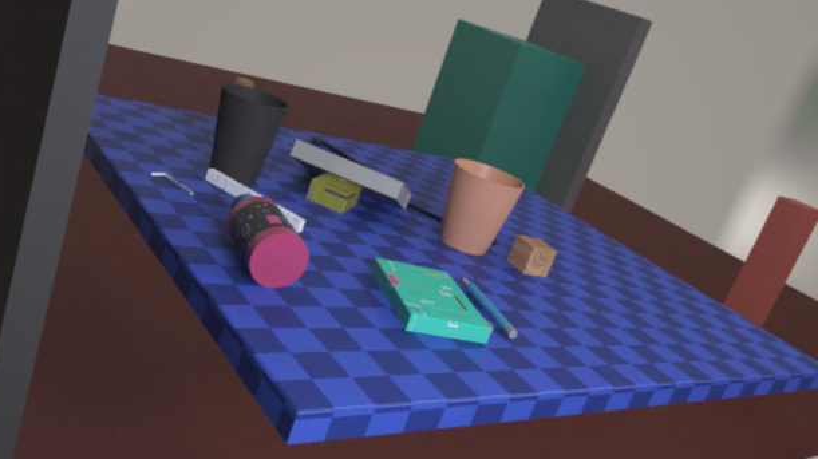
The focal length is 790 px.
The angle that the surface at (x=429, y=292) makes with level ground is 0 deg.
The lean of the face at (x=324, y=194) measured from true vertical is 1 deg.
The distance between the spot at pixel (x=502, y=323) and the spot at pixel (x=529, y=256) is 8.6 inches.
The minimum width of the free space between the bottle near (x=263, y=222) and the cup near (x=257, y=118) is 5.8 inches.
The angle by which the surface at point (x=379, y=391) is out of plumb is 90 deg.
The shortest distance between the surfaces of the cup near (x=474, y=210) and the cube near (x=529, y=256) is 1.0 inches.
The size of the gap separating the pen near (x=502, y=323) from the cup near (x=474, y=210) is 4.4 inches.
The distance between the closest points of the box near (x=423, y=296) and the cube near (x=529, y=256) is 7.2 inches.
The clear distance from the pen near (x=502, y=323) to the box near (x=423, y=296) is 1.2 inches.
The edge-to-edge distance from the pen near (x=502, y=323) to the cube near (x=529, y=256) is 5.5 inches.
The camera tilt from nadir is 73 deg.
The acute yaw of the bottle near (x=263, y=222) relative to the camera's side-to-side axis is 64 deg.
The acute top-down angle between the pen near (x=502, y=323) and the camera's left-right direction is 68 deg.
